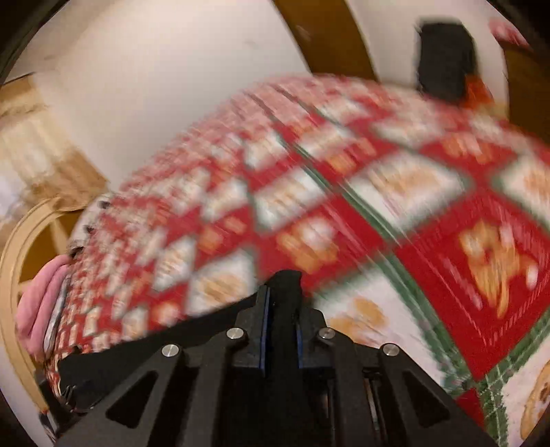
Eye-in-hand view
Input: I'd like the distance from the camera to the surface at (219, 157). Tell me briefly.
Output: Roughly 550mm.
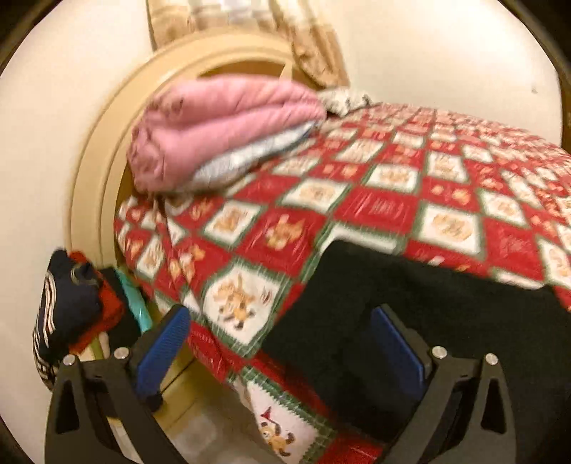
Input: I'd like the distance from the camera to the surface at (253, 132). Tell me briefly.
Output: Roughly 435mm.
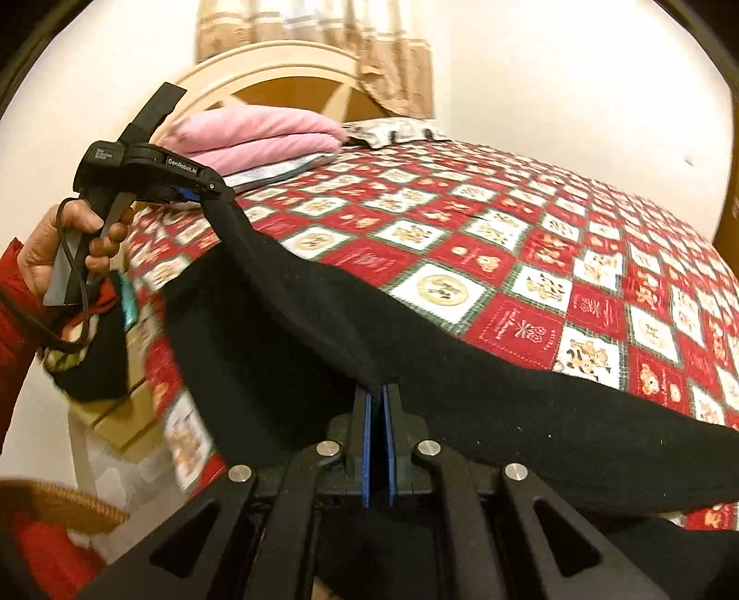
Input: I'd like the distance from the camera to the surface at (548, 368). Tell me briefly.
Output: Roughly 209mm.
